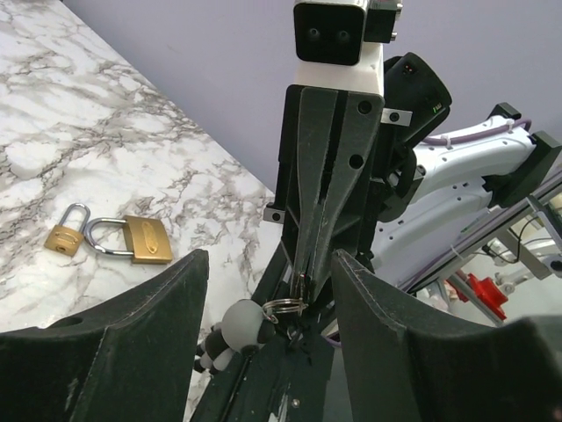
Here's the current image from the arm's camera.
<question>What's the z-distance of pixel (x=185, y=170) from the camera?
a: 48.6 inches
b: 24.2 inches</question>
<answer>b: 24.2 inches</answer>
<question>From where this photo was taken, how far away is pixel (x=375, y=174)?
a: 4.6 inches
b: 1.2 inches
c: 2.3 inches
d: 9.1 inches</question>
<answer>d: 9.1 inches</answer>
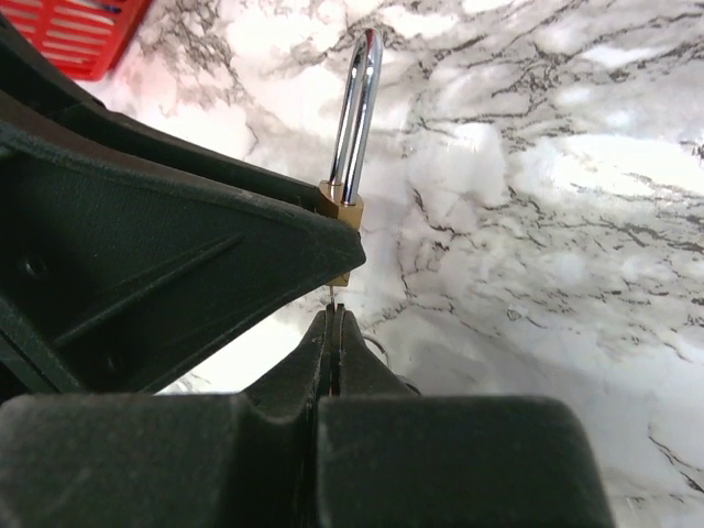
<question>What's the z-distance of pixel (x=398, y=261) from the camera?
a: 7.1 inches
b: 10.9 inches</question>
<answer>a: 7.1 inches</answer>
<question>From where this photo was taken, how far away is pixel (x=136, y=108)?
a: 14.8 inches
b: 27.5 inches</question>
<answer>a: 14.8 inches</answer>
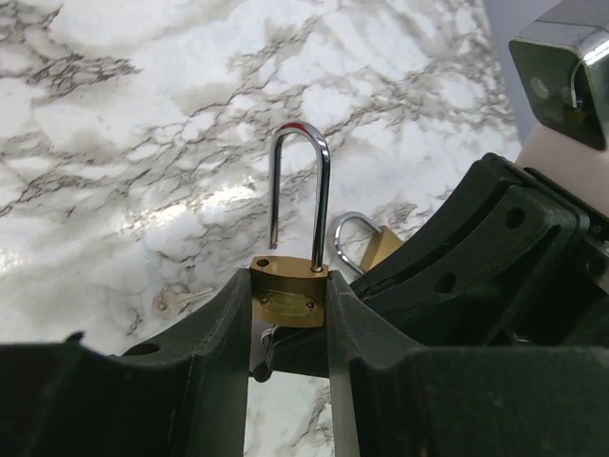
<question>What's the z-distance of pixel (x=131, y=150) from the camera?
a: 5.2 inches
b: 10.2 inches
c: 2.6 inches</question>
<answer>b: 10.2 inches</answer>
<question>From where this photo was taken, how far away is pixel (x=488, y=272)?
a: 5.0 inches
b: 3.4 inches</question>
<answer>a: 5.0 inches</answer>
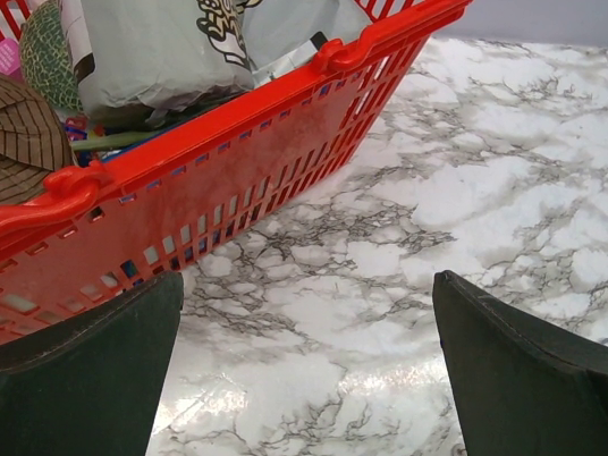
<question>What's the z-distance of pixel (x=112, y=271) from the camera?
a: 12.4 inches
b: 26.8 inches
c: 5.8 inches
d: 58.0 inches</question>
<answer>a: 12.4 inches</answer>
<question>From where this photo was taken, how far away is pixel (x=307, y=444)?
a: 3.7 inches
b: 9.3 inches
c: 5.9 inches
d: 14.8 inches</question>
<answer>d: 14.8 inches</answer>
